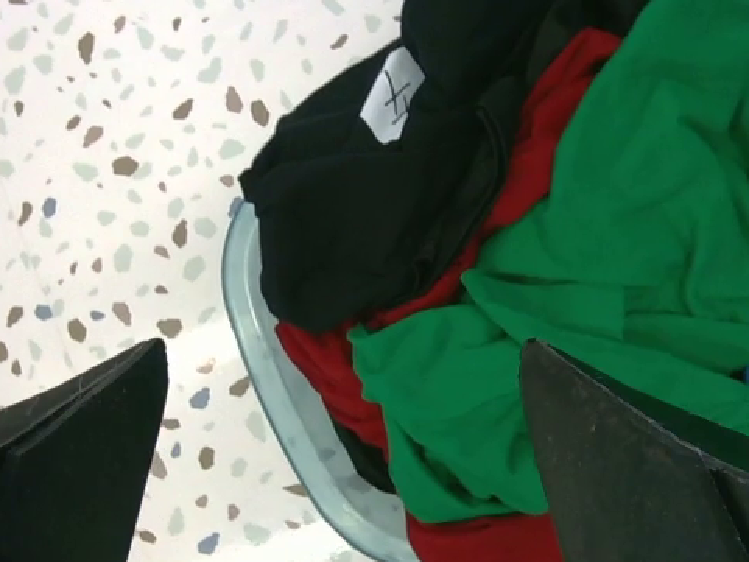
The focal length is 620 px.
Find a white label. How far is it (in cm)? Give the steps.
Location: (391, 95)
Edge pixels: (372, 86), (410, 102)
Apparent size = √((410 - 372)² + (102 - 86)²) = 41 px
True size ≈ 2.1 cm
Distance = focal length × true size / apparent size = 620 × 2.1 / 41 = 31.8 cm
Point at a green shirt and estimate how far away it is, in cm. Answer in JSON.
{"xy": [631, 243], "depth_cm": 28.5}
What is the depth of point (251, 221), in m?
0.358
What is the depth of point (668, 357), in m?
0.277
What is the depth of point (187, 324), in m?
0.445
